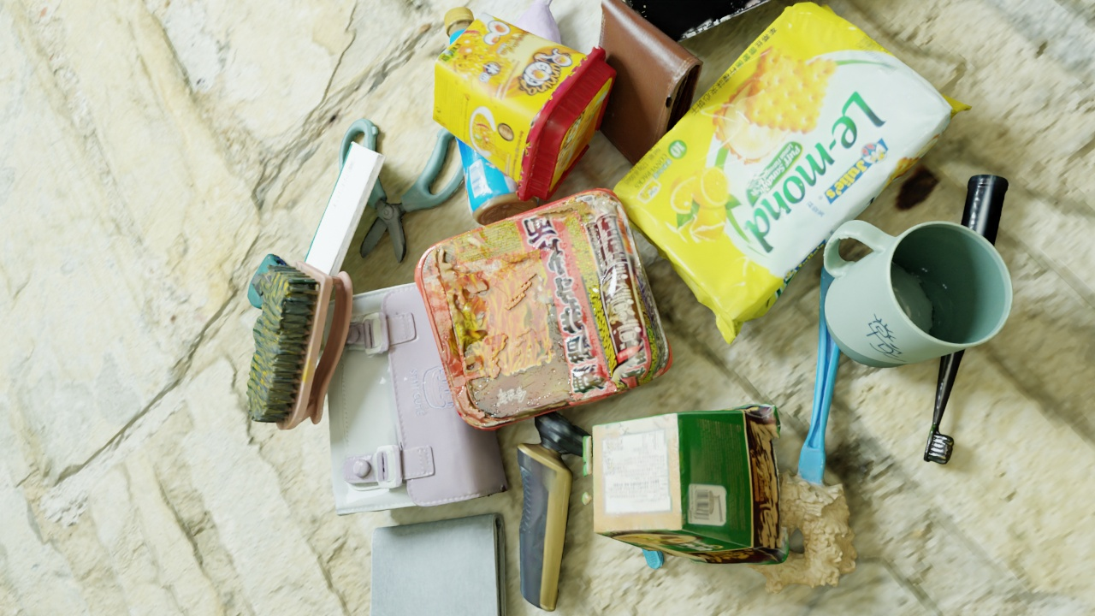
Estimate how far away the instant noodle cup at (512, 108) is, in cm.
65.8
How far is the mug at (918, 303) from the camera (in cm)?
54.3
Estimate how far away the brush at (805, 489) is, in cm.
59.6
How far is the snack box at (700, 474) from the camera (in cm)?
57.3
